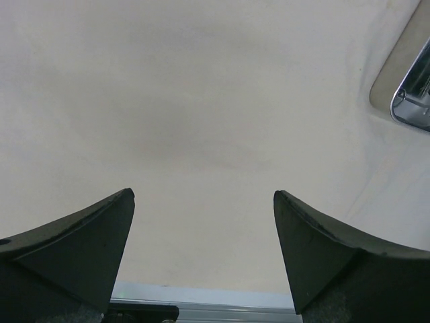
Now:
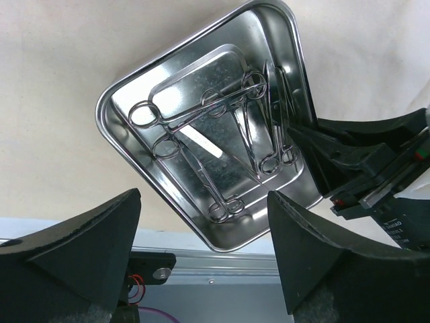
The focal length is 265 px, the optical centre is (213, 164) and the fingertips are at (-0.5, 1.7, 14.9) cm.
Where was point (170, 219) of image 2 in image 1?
[174, 274]
